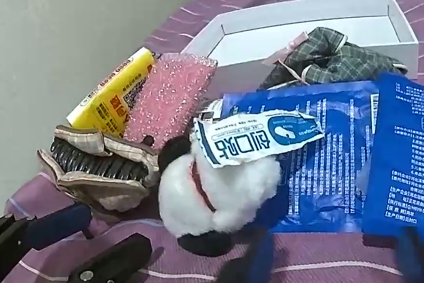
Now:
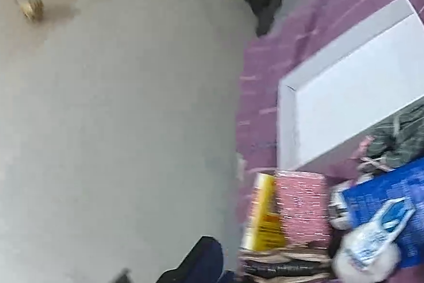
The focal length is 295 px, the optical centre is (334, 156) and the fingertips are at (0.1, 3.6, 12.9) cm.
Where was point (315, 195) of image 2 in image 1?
[192, 82]
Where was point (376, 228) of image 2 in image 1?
[259, 122]
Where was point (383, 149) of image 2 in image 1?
[313, 58]
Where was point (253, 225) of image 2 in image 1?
[95, 97]
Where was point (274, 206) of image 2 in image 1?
[134, 95]
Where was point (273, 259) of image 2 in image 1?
[87, 143]
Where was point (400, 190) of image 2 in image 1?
[314, 109]
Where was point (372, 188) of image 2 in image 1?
[275, 99]
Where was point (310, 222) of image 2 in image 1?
[165, 113]
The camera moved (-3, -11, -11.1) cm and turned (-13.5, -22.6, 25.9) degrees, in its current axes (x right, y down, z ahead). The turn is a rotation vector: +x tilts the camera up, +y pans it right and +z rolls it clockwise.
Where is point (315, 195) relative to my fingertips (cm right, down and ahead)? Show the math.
In image 1: (192, 82)
Lens distortion: noticeable, but triangulation still works here
Without the rotation = (192, 82) rotated by (13.5, 22.6, -25.9) degrees = (279, 61)
Shift in y = 61 - 195 = -134 px
Pixels from centre = 61 - 156 = -95 px
Depth = (focal length · move down - pixels from centre · move ahead) / shift = (295 · (-11) - (-95) · (-11.1)) / (-134) = (-3245 - 1054.5) / (-134) = -4299.5 / (-134) = 32.1 cm
Right of the camera = (x - centre x) · depth / focal length = (315 - 334) · 32.1 / 295 = -2.1 cm
Down from the camera = (y - centre y) · depth / focal length = (195 - 156) · 32.1 / 295 = 4.2 cm
Offset = (right, down, depth) - fingertips = (-2.1, 4.2, 32.1) - (0.1, 3.6, 12.9) = (-2.2, 0.6, 19.2) cm
Between the fingers? no
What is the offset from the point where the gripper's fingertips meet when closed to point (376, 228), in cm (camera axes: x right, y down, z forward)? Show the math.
In image 1: (259, 122)
Lens distortion: small
Without the rotation = (259, 122) rotated by (13.5, 22.6, -25.9) degrees = (350, 63)
Shift in y = 63 - 228 = -165 px
Pixels from centre = 63 - 156 = -93 px
Depth = (focal length · move down - pixels from centre · move ahead) / shift = (295 · (-11) - (-93) · (-11.1)) / (-165) = (-3245 - 1032.3) / (-165) = -4277.3 / (-165) = 25.9 cm
Right of the camera ≈ 3.8 cm
Down from the camera ≈ 6.5 cm
Offset = (right, down, depth) - fingertips = (3.8, 6.5, 25.9) - (0.1, 3.6, 12.9) = (3.7, 2.9, 13.0) cm
Between the fingers? no
